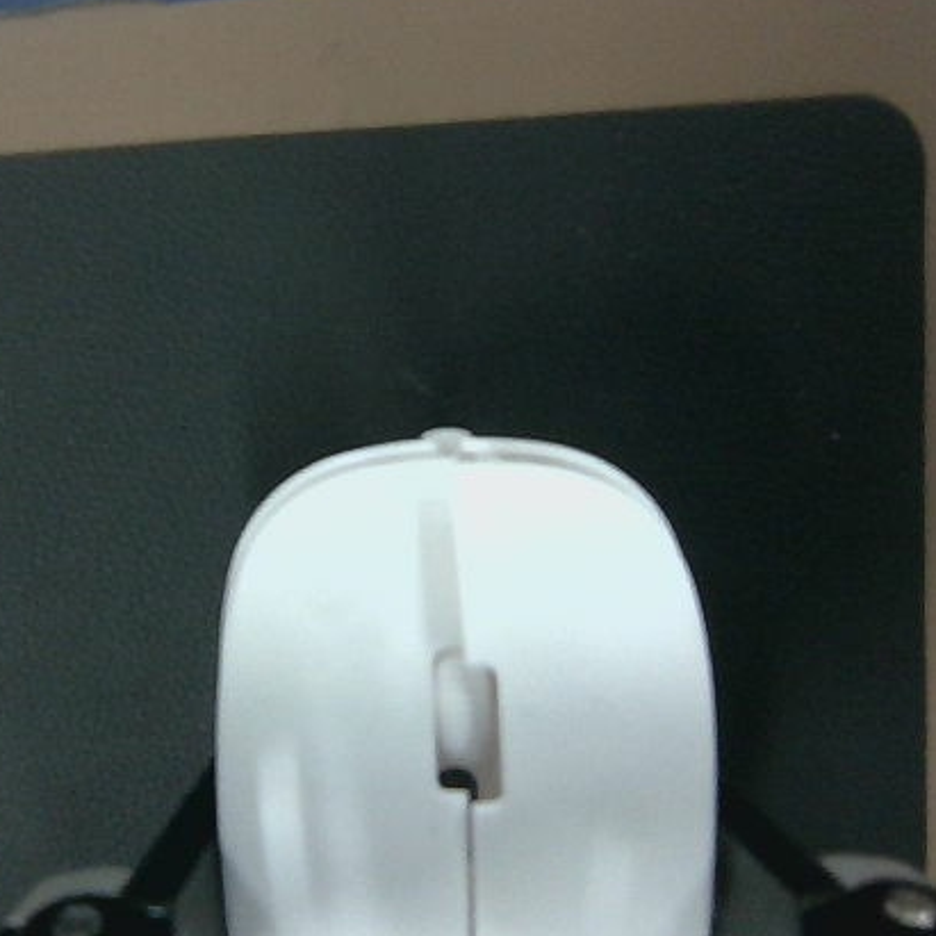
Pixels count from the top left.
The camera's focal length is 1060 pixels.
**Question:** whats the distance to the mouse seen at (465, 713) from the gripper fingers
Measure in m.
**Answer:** Around 0.045 metres to the mouse seen at (465, 713).

